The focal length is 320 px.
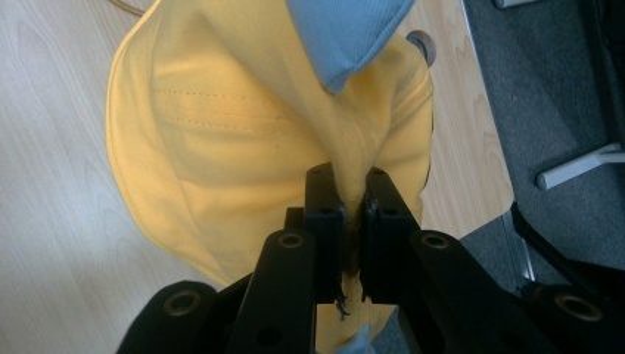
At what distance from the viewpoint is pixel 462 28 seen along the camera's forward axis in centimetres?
42.5

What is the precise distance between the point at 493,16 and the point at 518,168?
0.592 metres

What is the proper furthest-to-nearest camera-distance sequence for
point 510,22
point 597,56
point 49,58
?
point 597,56
point 510,22
point 49,58

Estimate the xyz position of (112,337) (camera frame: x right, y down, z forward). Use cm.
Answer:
(-18.8, 15.1, 29.9)

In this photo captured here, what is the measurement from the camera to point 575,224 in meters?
1.386

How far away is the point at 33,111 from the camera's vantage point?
0.276m

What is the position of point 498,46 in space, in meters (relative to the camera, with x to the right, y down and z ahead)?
(0.714, -0.497, 1.215)

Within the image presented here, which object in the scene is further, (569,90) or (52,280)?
(569,90)

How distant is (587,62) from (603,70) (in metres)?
0.109

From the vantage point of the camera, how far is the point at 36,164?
27.8cm

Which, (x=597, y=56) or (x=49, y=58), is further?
(x=597, y=56)

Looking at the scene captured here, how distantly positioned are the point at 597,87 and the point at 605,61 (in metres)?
0.127

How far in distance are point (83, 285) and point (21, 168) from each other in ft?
0.378

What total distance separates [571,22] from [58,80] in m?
1.777

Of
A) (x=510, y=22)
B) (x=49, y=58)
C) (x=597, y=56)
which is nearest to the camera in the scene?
(x=49, y=58)

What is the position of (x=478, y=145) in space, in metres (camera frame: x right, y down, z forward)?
(0.227, -0.043, 0.436)

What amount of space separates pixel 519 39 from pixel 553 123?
0.378 m

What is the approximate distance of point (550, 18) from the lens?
129.9 centimetres

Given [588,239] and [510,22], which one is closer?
[510,22]

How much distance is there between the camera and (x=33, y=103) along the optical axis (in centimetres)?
27.6

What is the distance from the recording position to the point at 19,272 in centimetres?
27.6

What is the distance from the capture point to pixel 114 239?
29.8 centimetres

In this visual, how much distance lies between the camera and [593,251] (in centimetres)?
142.4
